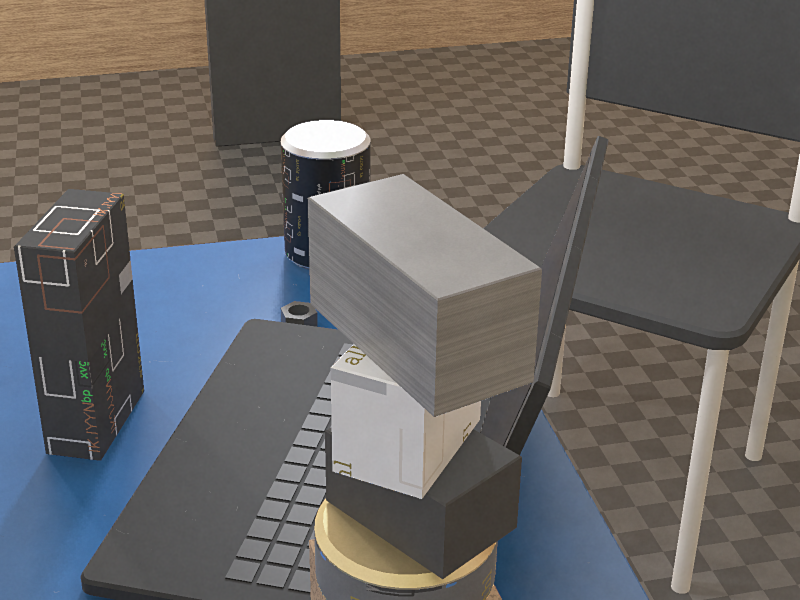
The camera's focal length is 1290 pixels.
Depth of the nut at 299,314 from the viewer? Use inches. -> It's about 40.2 in away.
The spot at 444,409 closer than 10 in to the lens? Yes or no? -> no
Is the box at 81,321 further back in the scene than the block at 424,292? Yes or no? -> yes
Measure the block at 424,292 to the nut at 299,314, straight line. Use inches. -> 21.6 in or so.
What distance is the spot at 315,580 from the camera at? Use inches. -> Somewhere near 25.0 in.
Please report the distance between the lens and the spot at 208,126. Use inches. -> About 137.4 in.
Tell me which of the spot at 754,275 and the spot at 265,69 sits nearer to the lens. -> The spot at 754,275 is closer to the camera.
